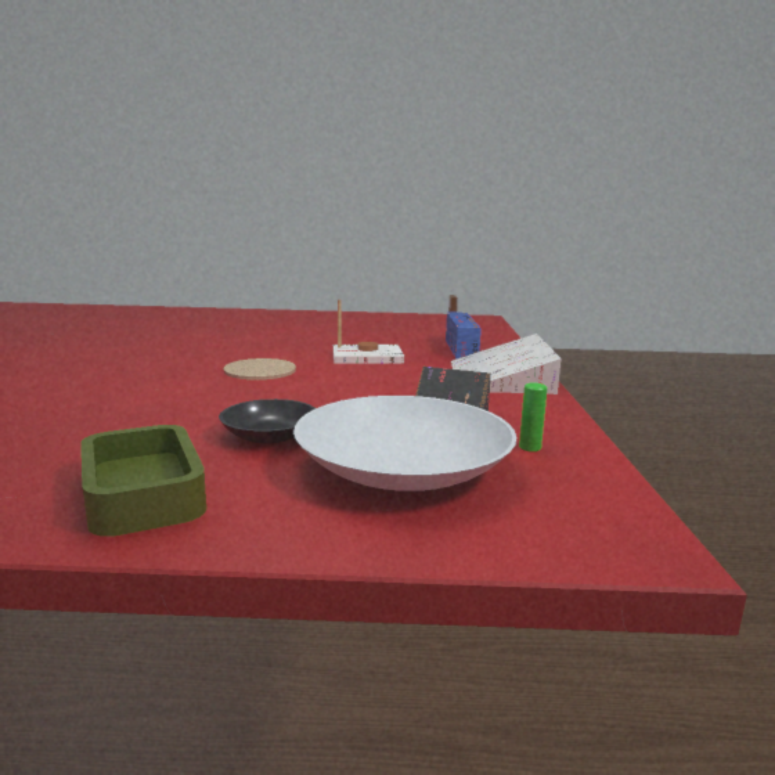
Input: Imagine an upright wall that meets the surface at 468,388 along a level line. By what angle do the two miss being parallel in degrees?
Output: 49 degrees
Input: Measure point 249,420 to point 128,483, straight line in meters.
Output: 0.15 m
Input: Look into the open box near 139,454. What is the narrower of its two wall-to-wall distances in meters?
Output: 0.06 m
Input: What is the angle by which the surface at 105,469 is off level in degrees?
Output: 1 degree
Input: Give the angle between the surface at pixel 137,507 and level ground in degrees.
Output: 90 degrees
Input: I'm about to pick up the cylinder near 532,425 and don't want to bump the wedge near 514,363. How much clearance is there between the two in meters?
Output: 0.15 m
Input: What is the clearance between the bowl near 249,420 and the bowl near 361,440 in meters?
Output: 0.01 m
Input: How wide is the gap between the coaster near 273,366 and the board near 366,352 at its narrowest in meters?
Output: 0.05 m
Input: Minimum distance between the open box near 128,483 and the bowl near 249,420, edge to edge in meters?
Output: 0.04 m
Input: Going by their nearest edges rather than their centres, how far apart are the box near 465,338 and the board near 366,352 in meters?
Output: 0.07 m
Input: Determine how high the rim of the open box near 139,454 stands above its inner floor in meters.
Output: 0.02 m
